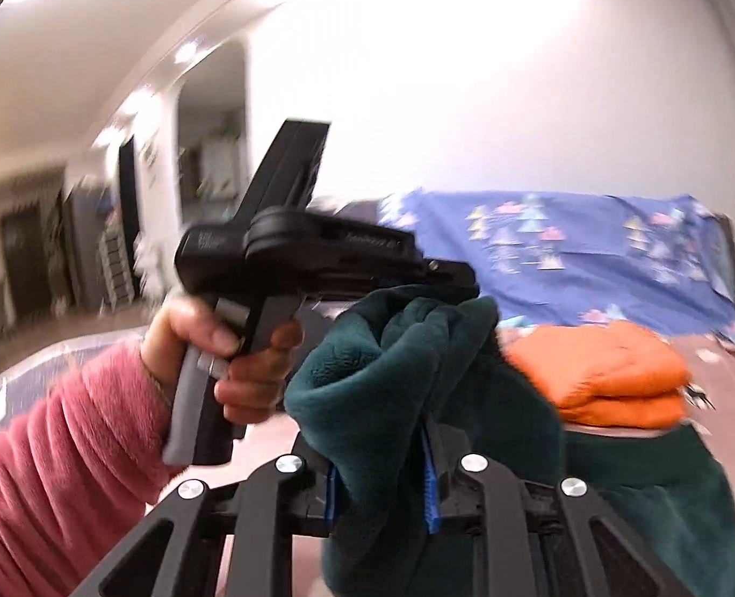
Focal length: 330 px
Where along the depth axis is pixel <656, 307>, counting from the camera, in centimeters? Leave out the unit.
76.3
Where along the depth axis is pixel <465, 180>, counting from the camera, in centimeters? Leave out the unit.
124.1
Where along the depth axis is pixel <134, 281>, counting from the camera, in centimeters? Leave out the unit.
324.9
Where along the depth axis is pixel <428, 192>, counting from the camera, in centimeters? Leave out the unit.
124.0
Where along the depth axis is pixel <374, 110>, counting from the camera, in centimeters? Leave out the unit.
137.8
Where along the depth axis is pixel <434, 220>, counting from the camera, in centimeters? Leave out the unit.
120.5
